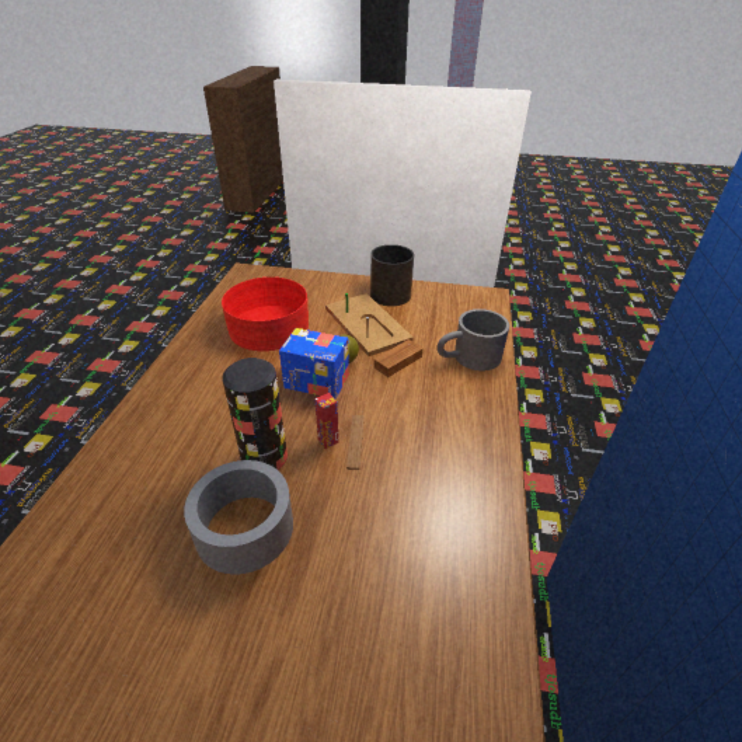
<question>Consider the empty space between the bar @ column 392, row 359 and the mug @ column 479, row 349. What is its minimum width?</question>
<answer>roughly 3 cm</answer>
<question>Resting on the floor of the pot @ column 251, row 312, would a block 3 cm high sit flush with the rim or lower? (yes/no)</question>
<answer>yes</answer>
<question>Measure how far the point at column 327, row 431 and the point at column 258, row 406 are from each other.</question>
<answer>roughly 11 cm</answer>
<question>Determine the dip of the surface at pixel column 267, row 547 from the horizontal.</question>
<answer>roughly 90°</answer>
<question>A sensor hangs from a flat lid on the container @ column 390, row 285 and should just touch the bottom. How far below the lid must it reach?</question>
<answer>roughly 7 cm</answer>
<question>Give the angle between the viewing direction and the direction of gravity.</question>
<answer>roughly 50°</answer>
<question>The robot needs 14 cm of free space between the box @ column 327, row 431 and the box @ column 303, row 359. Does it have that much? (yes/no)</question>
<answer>no</answer>
